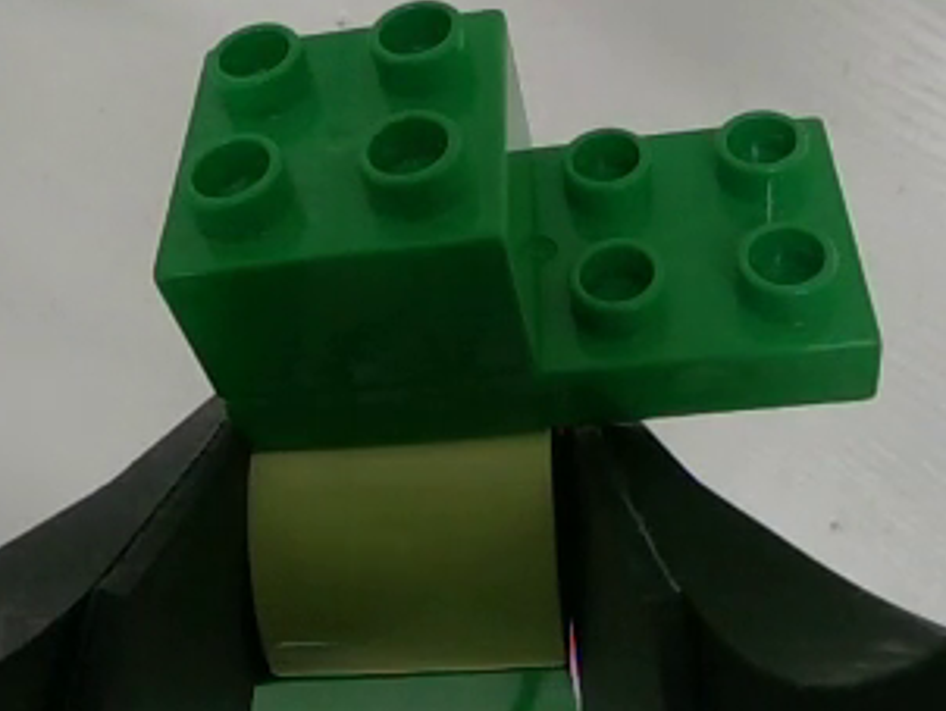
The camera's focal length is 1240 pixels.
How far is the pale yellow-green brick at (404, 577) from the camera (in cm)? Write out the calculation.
True size ≈ 2.5 cm
Edge pixels: (396, 449), (410, 674)
Apparent size = √((410 - 396)² + (674 - 449)²) = 225 px
Distance = focal length × true size / apparent size = 1240 × 2.5 / 225 = 13.8 cm
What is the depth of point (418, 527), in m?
0.125
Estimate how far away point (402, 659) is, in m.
0.130
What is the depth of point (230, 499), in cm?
11.4
